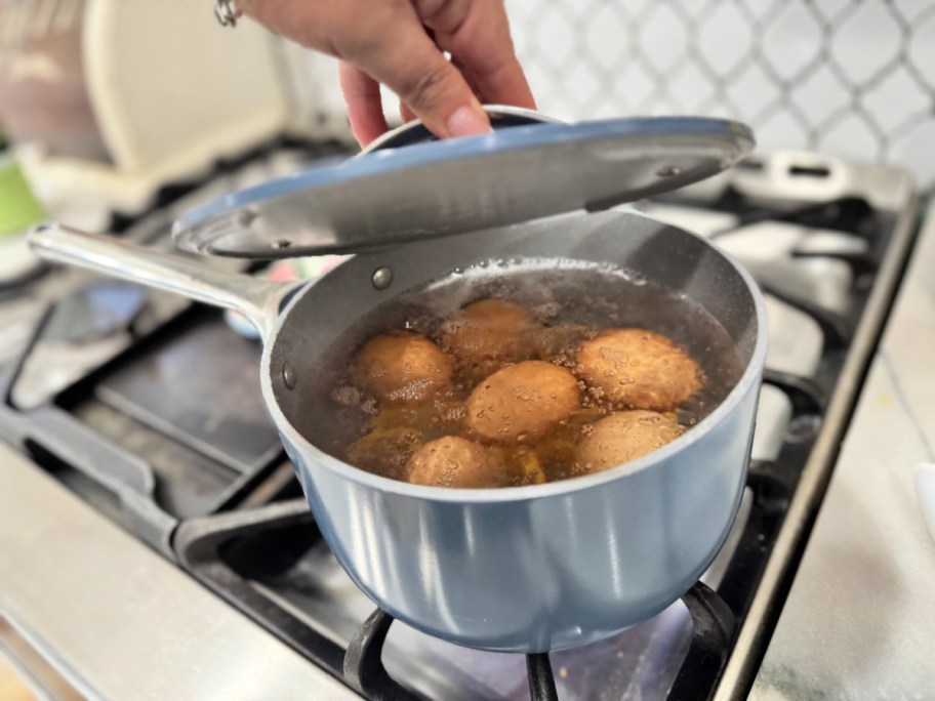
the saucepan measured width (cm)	17.8
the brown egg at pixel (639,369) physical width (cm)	3.7
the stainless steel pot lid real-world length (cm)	22.3
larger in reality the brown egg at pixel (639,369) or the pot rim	pot rim
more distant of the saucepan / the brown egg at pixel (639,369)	brown egg
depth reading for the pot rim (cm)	40.5
